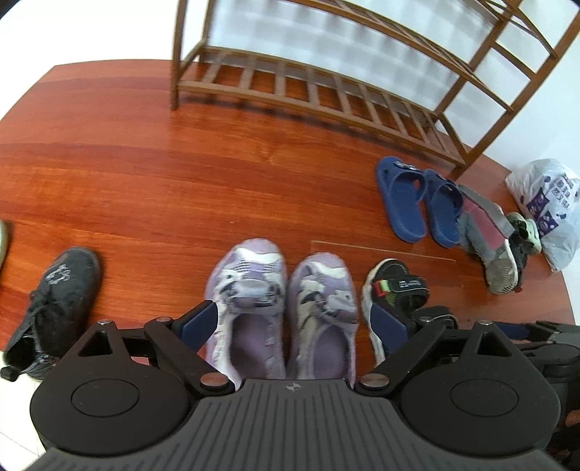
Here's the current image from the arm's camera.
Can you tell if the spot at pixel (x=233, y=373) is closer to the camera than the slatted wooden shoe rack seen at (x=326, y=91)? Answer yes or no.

yes

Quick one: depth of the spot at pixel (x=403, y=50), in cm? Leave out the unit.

53.0

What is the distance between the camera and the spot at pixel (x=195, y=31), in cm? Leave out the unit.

47.4

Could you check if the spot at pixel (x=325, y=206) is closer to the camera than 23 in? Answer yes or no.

yes

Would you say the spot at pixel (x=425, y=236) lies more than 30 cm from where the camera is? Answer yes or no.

yes

